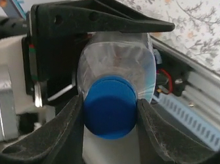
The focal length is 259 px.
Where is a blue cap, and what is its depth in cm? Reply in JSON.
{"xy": [109, 107], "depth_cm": 13.4}
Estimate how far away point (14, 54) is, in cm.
19.1
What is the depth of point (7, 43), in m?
0.186
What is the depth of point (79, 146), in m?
0.122
